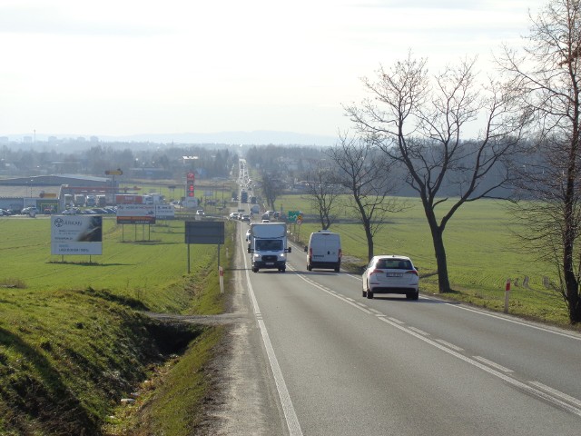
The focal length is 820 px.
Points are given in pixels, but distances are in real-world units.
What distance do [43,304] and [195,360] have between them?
4.53 metres

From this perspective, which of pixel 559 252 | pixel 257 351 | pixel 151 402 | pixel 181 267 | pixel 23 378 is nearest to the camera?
pixel 23 378

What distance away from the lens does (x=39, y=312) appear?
1603 centimetres

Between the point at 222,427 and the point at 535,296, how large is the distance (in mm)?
37240

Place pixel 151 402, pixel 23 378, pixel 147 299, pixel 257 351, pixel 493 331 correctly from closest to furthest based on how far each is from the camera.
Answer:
pixel 23 378, pixel 151 402, pixel 257 351, pixel 493 331, pixel 147 299

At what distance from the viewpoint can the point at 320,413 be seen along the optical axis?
30.7ft

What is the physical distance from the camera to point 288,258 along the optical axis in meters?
70.6

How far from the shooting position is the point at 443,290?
34188 mm

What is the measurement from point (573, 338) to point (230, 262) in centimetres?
4818

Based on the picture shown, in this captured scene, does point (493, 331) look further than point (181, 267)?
No

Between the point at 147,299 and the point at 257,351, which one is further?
the point at 147,299

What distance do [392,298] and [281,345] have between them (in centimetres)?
1397

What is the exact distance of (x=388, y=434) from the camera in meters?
8.30

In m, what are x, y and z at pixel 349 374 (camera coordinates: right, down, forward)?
(0.86, 2.30, 12.02)

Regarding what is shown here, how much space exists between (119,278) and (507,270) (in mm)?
33248

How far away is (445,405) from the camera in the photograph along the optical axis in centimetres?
970

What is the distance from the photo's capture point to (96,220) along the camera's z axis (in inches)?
2756

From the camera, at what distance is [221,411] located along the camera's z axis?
382 inches

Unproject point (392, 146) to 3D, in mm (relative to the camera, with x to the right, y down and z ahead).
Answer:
(5171, -3608, 41469)

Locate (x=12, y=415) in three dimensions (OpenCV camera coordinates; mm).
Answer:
(-3034, 2153, 8930)

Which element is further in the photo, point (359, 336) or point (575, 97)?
point (575, 97)

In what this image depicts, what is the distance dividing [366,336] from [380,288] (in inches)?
430

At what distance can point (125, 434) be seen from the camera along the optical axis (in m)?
10.1
